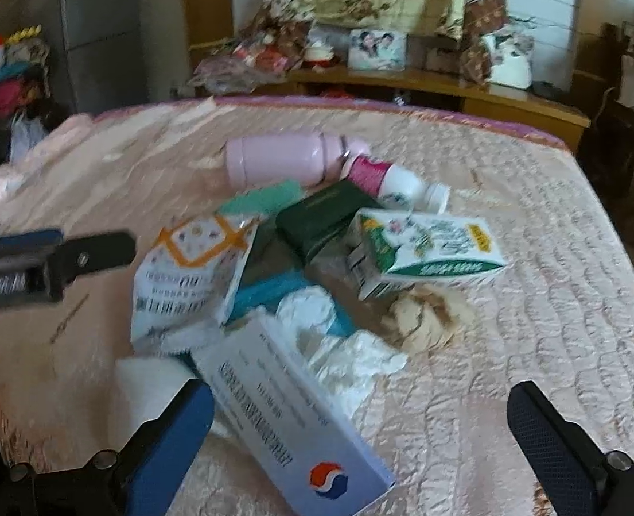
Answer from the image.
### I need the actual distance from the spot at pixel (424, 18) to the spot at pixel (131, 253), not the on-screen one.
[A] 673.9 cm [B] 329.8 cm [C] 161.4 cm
[C]

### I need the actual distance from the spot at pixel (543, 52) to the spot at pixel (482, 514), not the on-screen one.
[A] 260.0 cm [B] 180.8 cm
[B]

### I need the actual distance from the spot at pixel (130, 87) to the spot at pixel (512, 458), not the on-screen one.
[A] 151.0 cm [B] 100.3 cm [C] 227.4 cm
[C]

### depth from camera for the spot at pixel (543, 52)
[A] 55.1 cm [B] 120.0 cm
[B]

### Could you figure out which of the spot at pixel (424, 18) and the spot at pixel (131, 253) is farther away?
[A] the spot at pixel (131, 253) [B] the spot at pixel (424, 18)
[B]

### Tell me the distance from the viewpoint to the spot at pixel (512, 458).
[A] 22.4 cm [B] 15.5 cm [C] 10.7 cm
[B]

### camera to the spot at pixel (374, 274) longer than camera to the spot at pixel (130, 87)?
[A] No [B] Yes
[A]

